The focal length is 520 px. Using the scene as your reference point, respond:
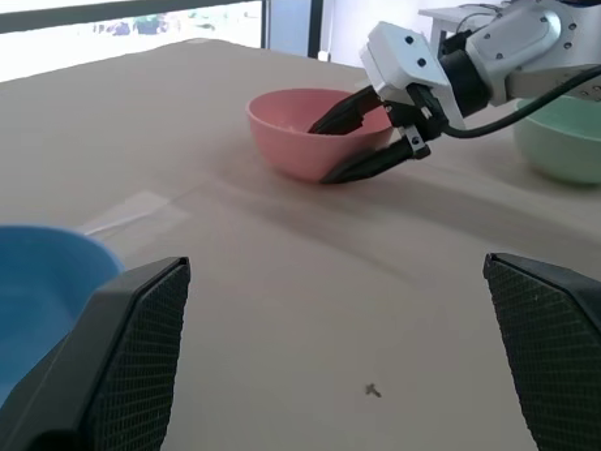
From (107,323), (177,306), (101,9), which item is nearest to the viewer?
(107,323)

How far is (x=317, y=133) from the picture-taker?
44.3 cm

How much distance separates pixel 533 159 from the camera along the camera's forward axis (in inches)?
18.80

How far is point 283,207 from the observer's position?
0.412 meters

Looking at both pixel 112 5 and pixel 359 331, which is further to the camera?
pixel 112 5

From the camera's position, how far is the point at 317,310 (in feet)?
1.010

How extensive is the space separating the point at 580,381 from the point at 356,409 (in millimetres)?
187

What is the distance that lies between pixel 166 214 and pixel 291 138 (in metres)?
0.116

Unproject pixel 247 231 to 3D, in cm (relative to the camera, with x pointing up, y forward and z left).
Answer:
(-0.4, 38.1, 4.0)

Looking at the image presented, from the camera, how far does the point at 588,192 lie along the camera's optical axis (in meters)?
0.457

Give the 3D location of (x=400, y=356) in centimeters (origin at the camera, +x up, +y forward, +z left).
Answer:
(-7.1, 27.7, -5.4)

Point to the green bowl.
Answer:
[589,137]

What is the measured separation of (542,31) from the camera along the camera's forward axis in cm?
35.8

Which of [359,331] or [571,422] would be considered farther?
[359,331]

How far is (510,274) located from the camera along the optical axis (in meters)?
0.095

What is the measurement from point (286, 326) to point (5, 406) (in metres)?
0.237

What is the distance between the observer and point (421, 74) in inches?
14.04

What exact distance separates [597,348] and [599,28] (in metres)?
0.354
